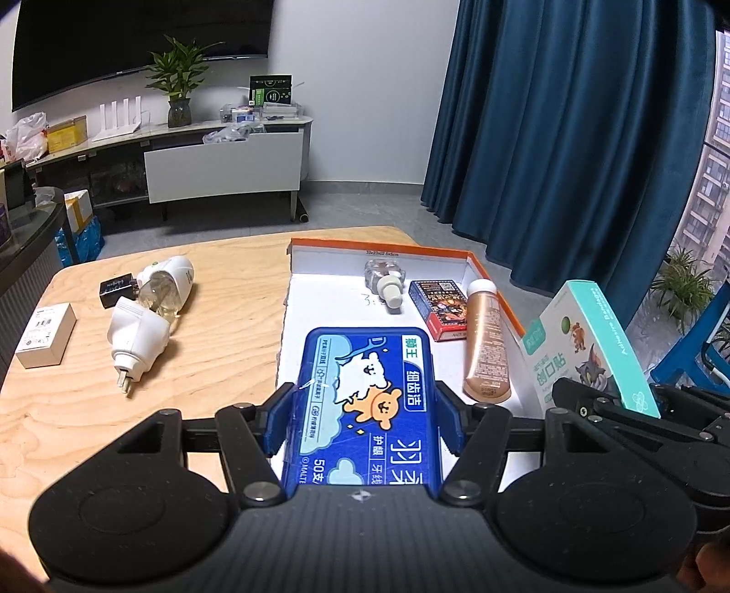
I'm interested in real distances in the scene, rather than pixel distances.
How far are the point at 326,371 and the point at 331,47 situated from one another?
1.713 m

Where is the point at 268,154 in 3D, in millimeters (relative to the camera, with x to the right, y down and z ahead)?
(-352, -582, 1132)

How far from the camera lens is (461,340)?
13.97 inches

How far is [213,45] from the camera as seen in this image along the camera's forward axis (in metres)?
1.017

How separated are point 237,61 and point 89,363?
1565 mm

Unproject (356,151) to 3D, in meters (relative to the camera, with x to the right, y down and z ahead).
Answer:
(-0.036, -0.858, 1.684)

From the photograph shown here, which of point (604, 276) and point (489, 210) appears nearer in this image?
point (604, 276)

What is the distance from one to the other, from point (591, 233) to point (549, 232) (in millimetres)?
180

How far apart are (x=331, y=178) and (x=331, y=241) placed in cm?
150.5

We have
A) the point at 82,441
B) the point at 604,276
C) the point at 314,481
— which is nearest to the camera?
the point at 314,481

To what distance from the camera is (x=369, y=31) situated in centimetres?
123.9

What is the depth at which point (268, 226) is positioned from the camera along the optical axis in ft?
4.549

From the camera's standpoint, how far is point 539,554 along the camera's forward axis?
1.51 inches

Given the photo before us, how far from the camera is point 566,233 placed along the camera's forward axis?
3.508 feet

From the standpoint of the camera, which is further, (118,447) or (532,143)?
(532,143)

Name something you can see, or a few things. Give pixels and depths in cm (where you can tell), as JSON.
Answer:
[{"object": "dark card pack", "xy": [440, 310], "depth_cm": 36.2}, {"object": "small black box", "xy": [117, 290]}, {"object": "white carton", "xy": [46, 335]}, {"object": "wooden table", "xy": [205, 347], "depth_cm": 30.6}, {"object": "white tray", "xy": [320, 292], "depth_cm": 39.4}, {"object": "bronze tube", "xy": [486, 342], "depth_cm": 31.3}]

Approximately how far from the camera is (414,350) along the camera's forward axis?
149 millimetres

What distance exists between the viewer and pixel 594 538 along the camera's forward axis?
0.038 metres
